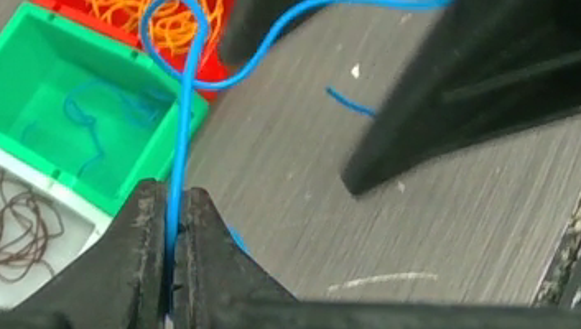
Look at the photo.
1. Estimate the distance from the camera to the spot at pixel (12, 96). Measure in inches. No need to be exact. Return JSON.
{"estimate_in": 24}
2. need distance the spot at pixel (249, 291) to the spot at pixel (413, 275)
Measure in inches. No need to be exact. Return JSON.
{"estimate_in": 19}
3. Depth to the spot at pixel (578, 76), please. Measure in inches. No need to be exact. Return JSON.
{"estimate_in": 9}
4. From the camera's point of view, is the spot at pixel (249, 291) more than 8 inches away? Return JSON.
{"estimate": false}
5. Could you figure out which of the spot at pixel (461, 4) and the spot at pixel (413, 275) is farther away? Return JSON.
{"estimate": "spot at pixel (413, 275)"}
